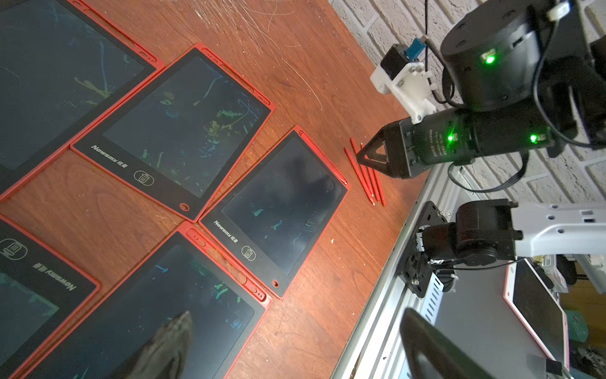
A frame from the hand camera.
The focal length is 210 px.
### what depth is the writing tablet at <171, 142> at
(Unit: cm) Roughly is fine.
27

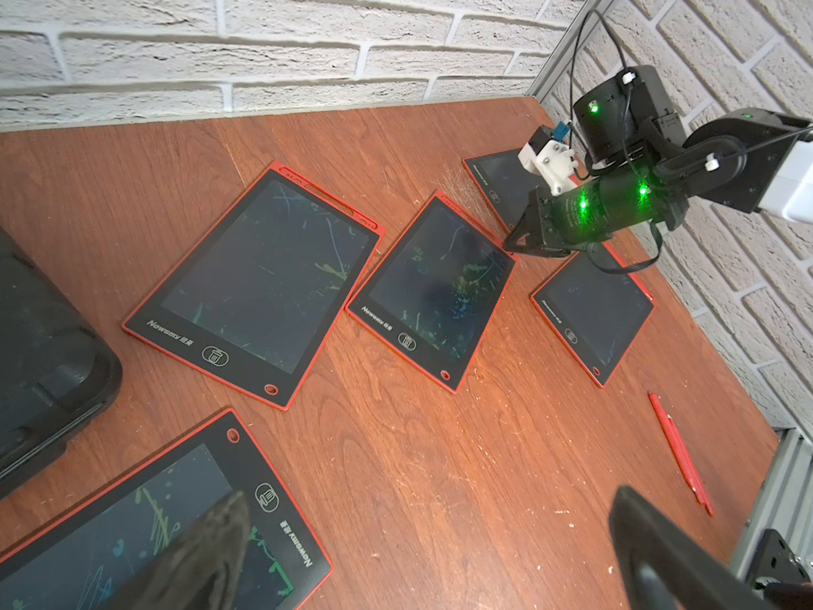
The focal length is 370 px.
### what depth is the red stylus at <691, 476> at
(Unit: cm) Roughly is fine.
47

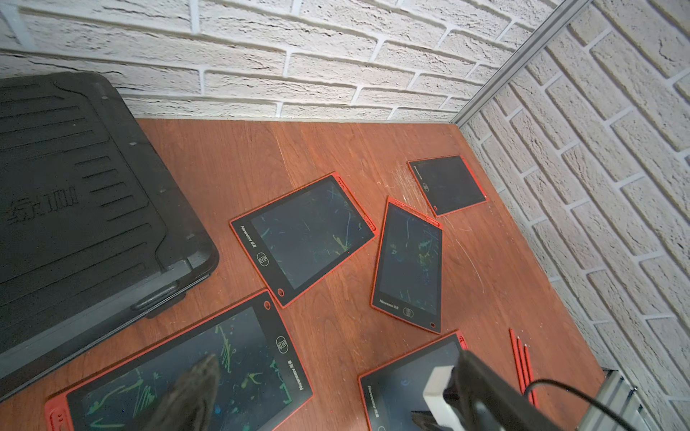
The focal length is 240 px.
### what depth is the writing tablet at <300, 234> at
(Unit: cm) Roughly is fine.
39

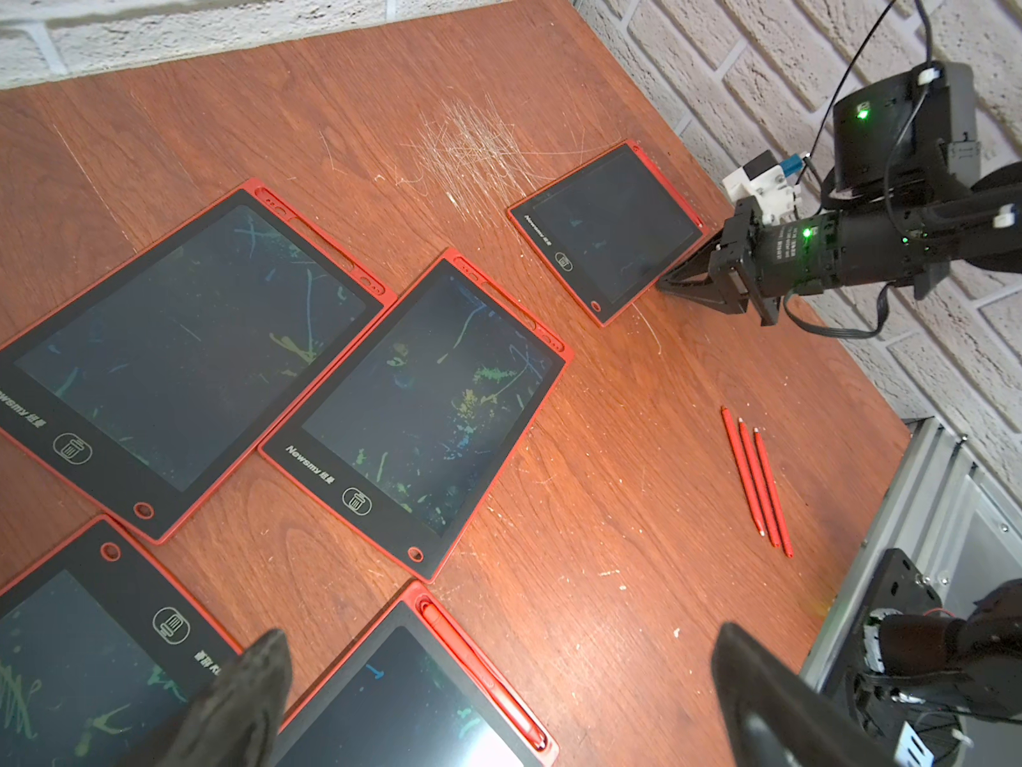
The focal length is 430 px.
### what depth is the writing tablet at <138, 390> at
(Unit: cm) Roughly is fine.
27

